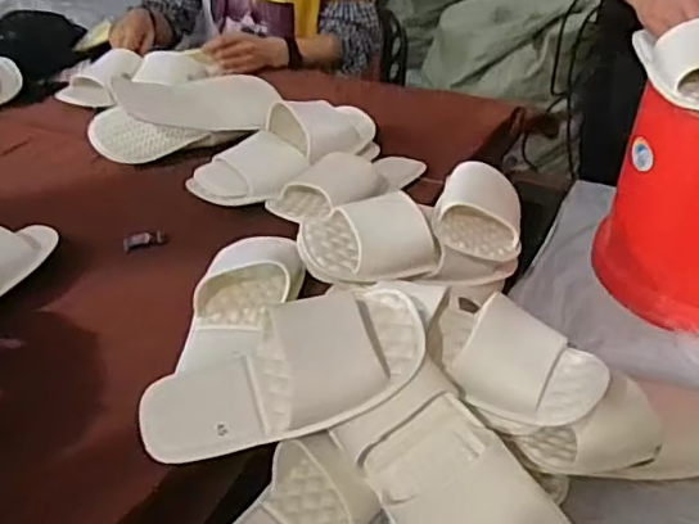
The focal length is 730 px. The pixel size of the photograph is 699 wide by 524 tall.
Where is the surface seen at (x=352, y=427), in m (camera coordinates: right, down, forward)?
(0.003, 0.136, 0.598)

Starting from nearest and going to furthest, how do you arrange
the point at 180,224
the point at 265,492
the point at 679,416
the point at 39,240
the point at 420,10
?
the point at 265,492 → the point at 679,416 → the point at 39,240 → the point at 180,224 → the point at 420,10

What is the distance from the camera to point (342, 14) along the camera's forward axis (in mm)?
1370

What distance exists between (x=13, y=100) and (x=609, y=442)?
1062 mm

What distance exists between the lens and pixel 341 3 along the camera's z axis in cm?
136.2

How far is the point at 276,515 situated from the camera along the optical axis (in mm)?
605

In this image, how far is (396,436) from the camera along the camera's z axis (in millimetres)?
589

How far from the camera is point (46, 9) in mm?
1408

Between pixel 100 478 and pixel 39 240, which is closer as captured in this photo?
pixel 100 478

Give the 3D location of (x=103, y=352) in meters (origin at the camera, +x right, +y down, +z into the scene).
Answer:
(-0.227, 0.084, 0.670)

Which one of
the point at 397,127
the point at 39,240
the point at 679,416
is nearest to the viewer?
the point at 679,416

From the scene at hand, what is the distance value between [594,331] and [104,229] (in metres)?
0.587

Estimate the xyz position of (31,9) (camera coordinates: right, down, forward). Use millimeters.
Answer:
(-603, -479, 1377)

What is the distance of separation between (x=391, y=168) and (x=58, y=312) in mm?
408

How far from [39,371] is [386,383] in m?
0.310

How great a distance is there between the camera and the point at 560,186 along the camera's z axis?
1074 millimetres

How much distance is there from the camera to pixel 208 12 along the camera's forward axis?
143.3 centimetres

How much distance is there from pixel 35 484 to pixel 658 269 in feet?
2.140

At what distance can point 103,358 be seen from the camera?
0.663 meters

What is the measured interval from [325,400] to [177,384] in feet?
0.429

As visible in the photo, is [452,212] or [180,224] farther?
[180,224]

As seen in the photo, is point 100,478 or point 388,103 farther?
point 388,103

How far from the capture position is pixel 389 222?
714 mm
